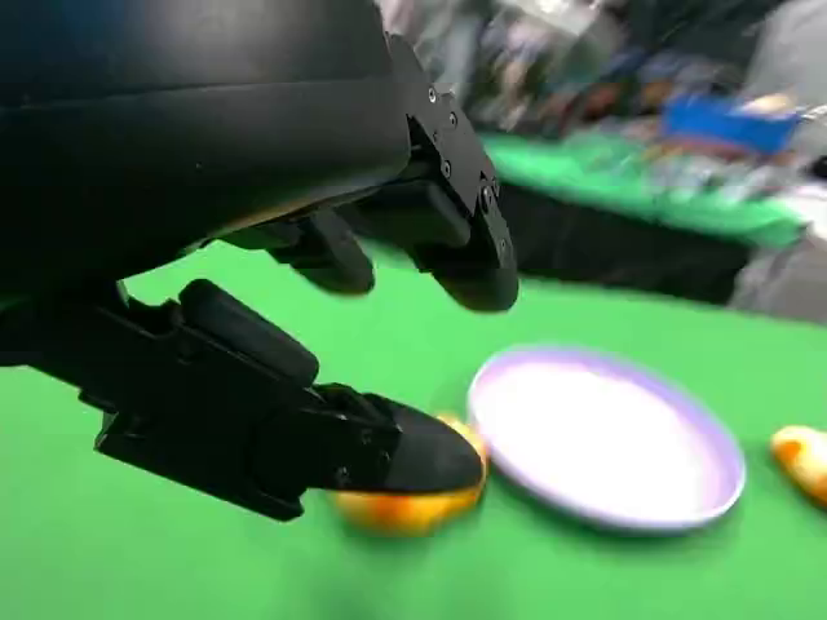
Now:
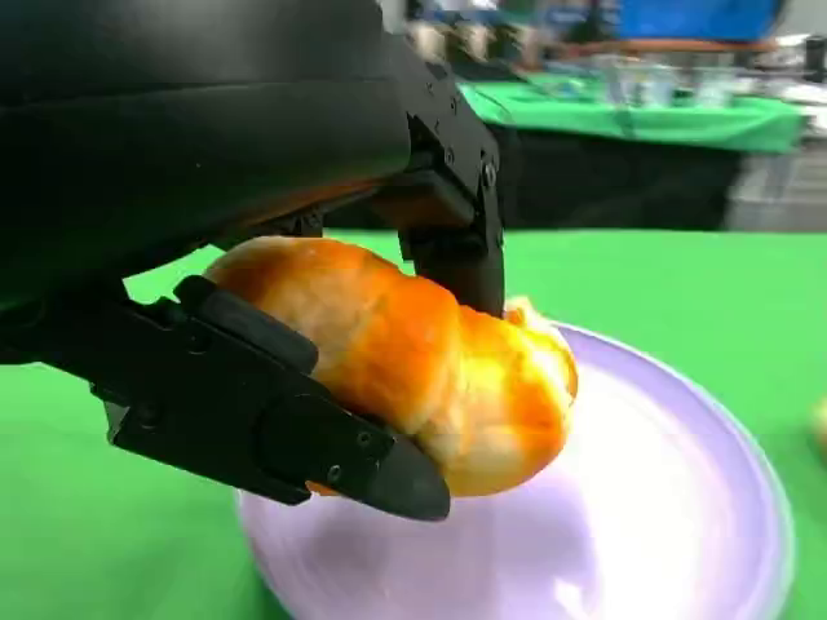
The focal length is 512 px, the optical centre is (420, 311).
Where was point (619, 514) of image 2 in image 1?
[661, 467]
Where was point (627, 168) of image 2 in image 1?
[656, 245]
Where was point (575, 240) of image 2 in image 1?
[620, 304]
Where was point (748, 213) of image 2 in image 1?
[750, 293]
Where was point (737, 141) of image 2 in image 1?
[746, 236]
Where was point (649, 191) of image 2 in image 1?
[671, 265]
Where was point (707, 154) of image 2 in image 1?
[721, 242]
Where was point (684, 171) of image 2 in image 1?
[701, 253]
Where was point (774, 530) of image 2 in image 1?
[740, 475]
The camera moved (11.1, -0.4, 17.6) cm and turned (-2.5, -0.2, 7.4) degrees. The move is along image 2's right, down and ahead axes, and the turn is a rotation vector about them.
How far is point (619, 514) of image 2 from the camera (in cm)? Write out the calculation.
Same point in image 1: (661, 467)
Lens distortion: small
Corrected for the turn = (661, 467) rotated by (2.5, 0.2, -7.4) degrees = (677, 411)
Parallax in y = 411 - 514 = -103 px
Pixels from centre = 411 - 311 = 100 px
Depth = (focal length * move down - pixels from centre * move ahead) / parallax = (512 * (-0.4) - 100 * 17.6) / (-103) = (-204.8 - 1760) / (-103) = -1964.8 / (-103) = 19.1 cm
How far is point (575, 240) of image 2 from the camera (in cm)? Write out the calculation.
Same point in image 1: (620, 304)
Lens distortion: small
Corrected for the turn = (620, 304) rotated by (2.5, 0.2, -7.4) degrees = (619, 256)
Parallax in x = 619 - 575 = 44 px
Pixels from centre = 619 - 420 = 199 px
Depth = (focal length * move right - pixels from centre * move ahead) / parallax = (512 * 11.1 - 199 * 17.6) / 44 = (5683.2 - 3502.4) / 44 = 2180.8 / 44 = 49.6 cm
